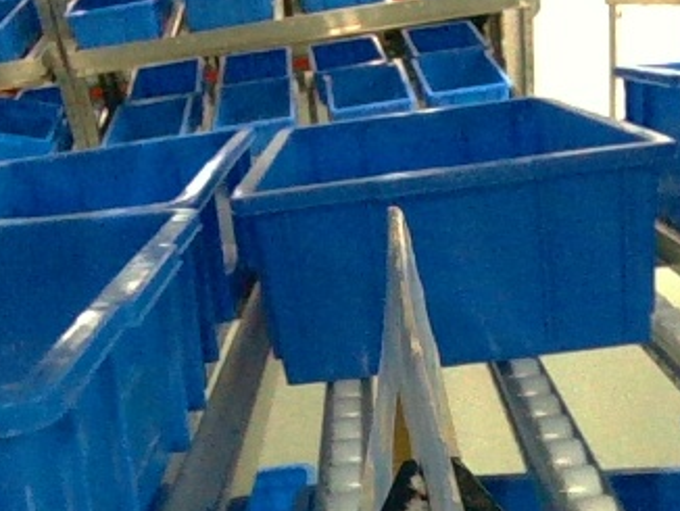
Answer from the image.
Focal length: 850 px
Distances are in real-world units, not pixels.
The estimated distance from point <94, 376> to point <447, 128> is 0.717m.
As the crow flies, point <672, 94> to point <265, 347> is 0.510m.
The distance between the lens and point <672, 94> is 0.891m.
